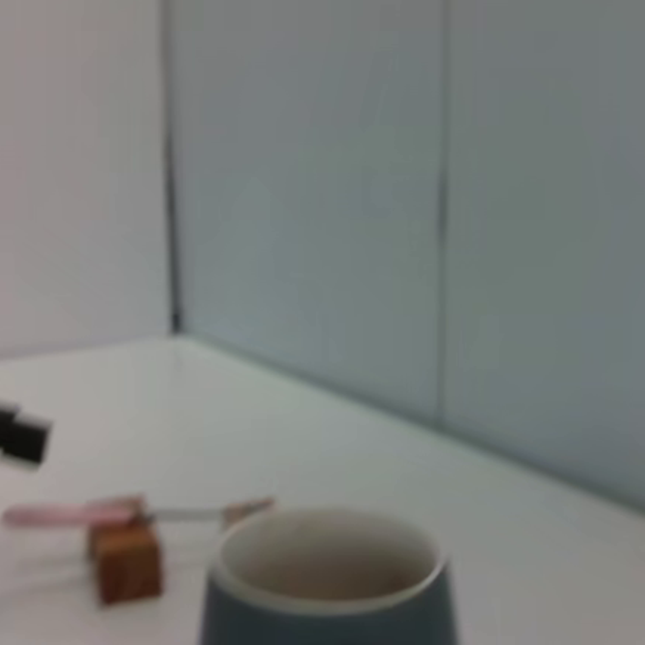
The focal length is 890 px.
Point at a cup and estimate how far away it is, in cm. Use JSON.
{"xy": [298, 577], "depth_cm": 33.0}
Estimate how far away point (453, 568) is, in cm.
47.4
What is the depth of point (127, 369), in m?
0.827
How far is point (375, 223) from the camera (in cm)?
71.3
